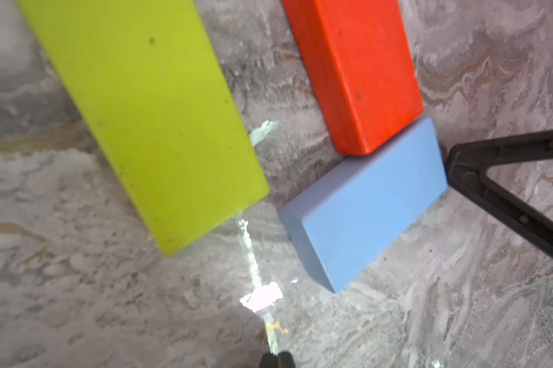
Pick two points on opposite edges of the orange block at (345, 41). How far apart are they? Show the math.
Real size ~ 3.2 cm
Endpoints: (302, 57), (402, 22)
Size in the image = sqrt((402 - 302)**2 + (57 - 22)**2) = 106 px
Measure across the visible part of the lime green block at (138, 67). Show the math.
Real size ~ 2.9 cm
Endpoints: (76, 104), (204, 30)
Size in the image = sqrt((204 - 76)**2 + (104 - 30)**2) = 148 px
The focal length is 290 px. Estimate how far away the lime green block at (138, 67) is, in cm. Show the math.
Depth = focal length * real size / size in the image = 290 * 2.9 / 148 = 5.7 cm
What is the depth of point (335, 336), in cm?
11.4
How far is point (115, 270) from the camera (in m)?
0.075
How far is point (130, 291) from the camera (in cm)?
7.7
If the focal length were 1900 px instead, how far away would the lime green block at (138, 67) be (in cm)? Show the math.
Depth = focal length * real size / size in the image = 1900 * 2.9 / 148 = 37.2 cm
